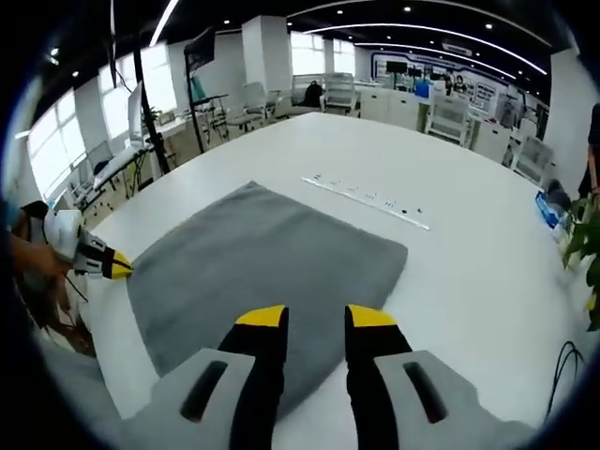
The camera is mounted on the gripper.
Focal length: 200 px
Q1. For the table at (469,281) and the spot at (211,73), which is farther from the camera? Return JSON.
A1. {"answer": "spot at (211,73)"}

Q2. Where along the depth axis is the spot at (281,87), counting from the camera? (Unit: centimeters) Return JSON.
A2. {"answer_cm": 386.0}

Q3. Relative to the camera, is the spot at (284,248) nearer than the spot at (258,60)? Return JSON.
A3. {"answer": true}

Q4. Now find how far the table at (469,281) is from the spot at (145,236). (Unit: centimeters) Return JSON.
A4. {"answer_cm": 61.1}

